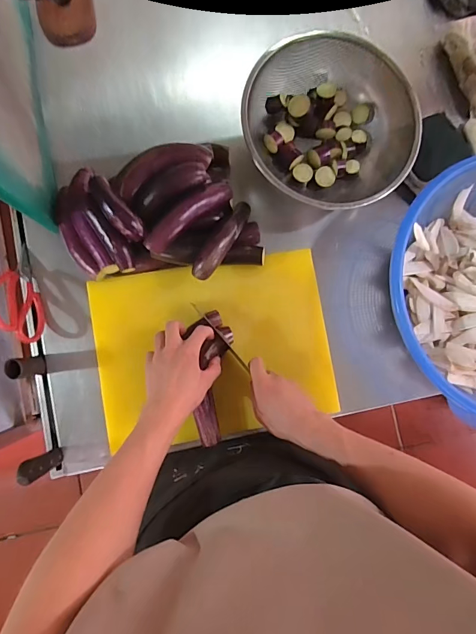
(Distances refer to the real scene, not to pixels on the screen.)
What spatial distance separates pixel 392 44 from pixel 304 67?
0.269 meters

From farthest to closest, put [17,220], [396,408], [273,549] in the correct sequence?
[396,408] → [17,220] → [273,549]

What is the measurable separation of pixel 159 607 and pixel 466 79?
37.54 inches

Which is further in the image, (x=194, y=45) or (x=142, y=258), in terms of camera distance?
(x=194, y=45)

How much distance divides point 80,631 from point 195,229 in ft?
1.746

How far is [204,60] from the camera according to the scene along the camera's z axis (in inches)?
28.75

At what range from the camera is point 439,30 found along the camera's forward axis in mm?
743

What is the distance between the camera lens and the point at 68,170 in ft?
2.271

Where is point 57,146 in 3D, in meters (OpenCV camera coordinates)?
(-0.323, -0.305, 0.687)

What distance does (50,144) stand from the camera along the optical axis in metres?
0.692

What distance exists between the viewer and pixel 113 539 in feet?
1.242

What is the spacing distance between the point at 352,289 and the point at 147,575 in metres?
0.564

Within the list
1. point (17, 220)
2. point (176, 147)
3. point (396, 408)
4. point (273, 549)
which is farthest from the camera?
point (396, 408)

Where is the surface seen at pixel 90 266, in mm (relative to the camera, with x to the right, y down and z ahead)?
(-245, -83, 638)

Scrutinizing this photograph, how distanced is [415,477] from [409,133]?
1.838 ft

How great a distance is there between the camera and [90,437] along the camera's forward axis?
0.670 metres

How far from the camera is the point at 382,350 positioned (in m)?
0.723

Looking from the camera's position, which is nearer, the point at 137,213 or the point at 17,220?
the point at 137,213

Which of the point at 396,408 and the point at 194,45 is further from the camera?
the point at 396,408

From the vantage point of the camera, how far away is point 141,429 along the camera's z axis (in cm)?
49.1

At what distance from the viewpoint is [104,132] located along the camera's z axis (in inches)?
27.84

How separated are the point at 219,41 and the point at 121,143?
27.2 centimetres

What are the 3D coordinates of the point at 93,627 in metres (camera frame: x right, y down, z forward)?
(-0.110, 0.235, 0.291)
